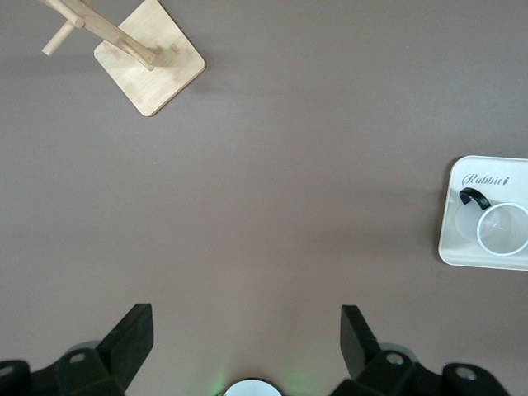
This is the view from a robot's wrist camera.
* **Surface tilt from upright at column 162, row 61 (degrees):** 89
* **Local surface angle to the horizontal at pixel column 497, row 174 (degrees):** 1
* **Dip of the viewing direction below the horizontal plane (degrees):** 80
